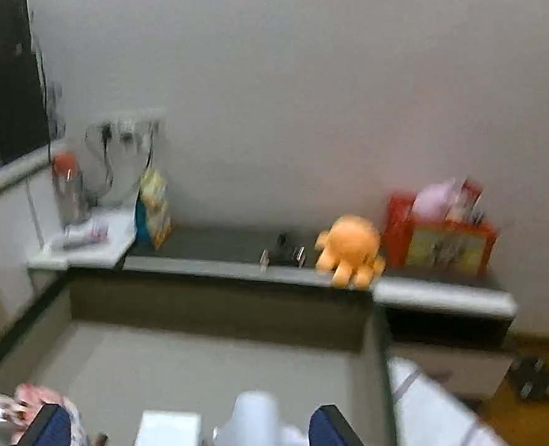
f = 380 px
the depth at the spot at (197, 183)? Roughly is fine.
I'd estimate 1.25m.

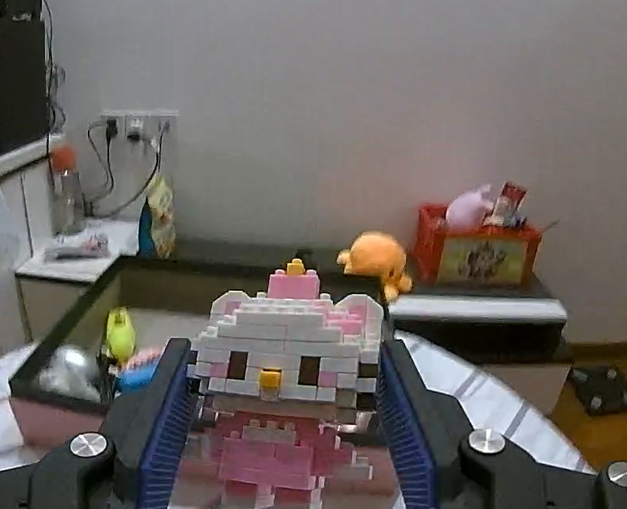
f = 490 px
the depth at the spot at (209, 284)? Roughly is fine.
I'd estimate 0.49m.

